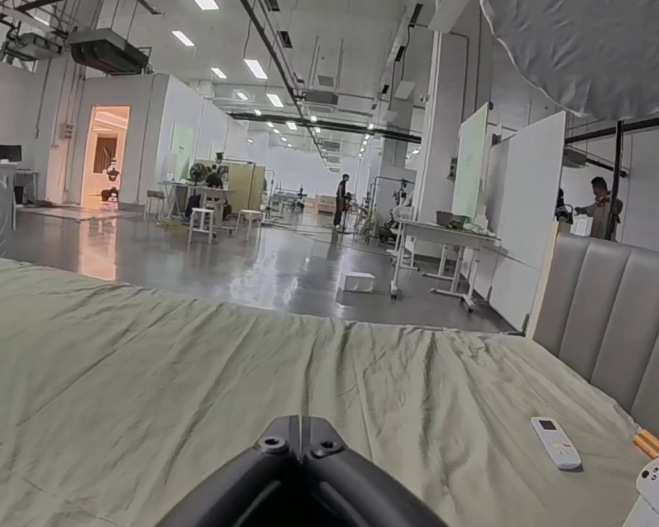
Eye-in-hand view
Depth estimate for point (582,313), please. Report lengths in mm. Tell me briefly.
Seen from the camera, point (582,313) lies at a depth of 809 mm.
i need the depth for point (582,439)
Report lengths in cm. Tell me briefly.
Looking through the camera, point (582,439) is about 50.4 cm away.
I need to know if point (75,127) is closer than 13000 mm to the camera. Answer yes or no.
yes
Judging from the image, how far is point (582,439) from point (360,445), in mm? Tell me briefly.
Measured point to point, point (582,439) and point (360,445) are 419 mm apart.
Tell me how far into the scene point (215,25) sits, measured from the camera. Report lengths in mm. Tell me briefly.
The range from the camera to point (215,25) is 6189 mm.
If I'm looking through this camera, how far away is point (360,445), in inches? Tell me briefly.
The distance between the lens and point (360,445) is 18.6 in.
